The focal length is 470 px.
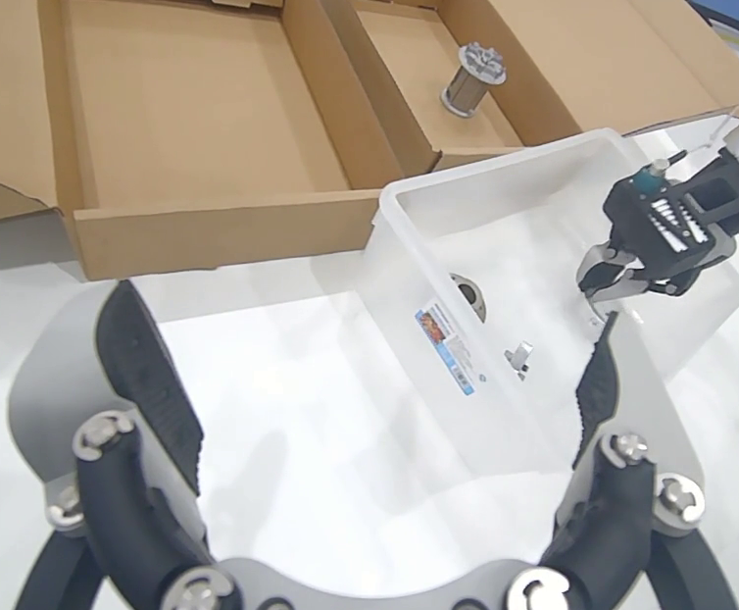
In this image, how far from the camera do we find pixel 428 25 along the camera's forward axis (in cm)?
58.5

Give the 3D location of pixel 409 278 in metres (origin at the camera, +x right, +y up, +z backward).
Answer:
(0.025, 0.017, -0.301)

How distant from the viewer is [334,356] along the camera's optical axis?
335mm

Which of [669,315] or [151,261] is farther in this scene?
[669,315]

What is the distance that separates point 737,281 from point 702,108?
0.888 ft

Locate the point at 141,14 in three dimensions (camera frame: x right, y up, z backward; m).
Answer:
(-0.207, 0.264, -0.402)

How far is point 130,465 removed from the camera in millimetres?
78

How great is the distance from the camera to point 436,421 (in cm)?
33.3

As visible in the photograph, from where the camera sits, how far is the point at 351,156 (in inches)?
15.58

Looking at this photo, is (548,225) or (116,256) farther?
(548,225)

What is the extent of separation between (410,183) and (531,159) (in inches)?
5.20

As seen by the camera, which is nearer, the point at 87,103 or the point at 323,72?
the point at 87,103

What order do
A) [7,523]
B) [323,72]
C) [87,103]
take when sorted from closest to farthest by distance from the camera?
[7,523], [87,103], [323,72]

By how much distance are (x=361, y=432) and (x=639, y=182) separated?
0.784ft

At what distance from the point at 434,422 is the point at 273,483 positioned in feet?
0.396

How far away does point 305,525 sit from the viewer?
0.279 metres

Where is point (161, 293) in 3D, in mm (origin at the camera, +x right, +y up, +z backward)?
(-139, 8, -306)

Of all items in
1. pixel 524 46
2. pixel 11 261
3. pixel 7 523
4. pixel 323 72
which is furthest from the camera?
pixel 524 46

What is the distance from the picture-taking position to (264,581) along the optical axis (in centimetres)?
6.2

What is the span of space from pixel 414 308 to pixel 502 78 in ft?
0.976

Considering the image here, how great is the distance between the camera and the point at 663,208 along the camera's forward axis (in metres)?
0.287

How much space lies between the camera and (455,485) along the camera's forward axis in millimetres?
324

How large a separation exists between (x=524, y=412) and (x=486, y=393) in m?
0.024
